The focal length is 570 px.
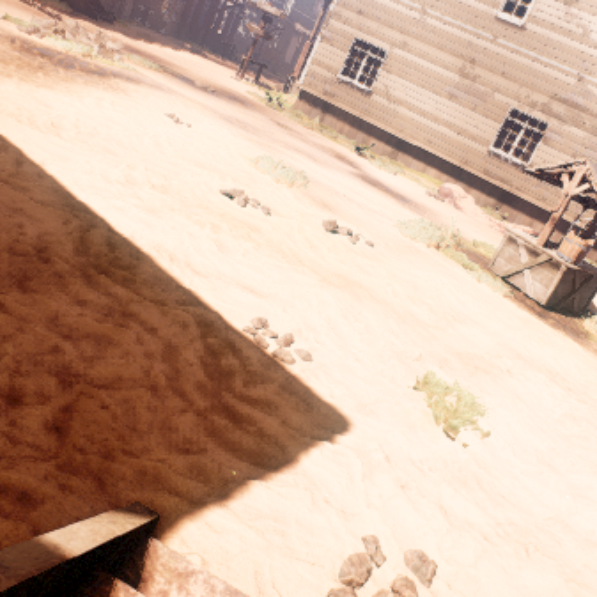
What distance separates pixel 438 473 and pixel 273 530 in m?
1.20

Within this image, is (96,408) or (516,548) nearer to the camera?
(96,408)

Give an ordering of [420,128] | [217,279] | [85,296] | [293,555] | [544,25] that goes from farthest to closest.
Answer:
1. [420,128]
2. [544,25]
3. [217,279]
4. [85,296]
5. [293,555]

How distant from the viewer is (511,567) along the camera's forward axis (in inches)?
115

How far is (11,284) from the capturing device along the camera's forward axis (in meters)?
3.43

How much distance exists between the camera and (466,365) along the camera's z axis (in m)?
5.06

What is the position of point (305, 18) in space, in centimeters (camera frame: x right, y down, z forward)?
(66, -2317, 4480)

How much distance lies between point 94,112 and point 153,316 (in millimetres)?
5244

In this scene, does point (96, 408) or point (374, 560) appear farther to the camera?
point (96, 408)

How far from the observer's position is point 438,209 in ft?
44.7

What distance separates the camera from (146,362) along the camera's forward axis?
325 centimetres

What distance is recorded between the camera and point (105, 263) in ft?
13.4

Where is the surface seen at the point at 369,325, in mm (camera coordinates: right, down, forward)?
(640, 212, 4973)

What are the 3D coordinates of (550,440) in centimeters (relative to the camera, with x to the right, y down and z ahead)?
(199, 110, 441)

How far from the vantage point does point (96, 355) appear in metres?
3.17

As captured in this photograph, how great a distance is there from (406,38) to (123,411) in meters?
18.5

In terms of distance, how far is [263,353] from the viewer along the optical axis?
3803 mm

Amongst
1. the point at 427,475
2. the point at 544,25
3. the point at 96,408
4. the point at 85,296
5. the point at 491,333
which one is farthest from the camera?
the point at 544,25

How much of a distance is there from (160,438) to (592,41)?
18.1 meters

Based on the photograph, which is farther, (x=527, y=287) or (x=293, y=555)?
(x=527, y=287)

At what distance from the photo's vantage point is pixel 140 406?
2.92 metres

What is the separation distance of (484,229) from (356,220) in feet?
22.1

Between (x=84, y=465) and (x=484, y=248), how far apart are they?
10.1 m
